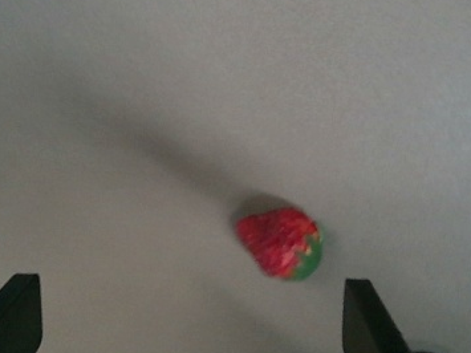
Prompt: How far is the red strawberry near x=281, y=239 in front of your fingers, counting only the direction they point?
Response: 6.3 centimeters

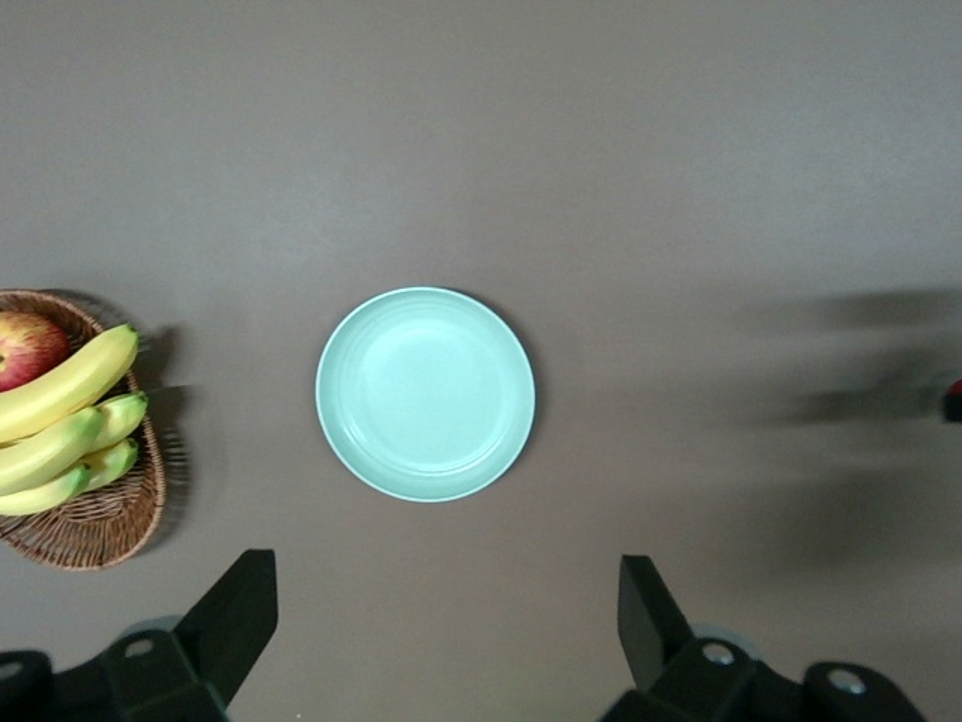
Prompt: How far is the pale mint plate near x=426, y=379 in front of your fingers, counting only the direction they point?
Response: 38.3 centimeters

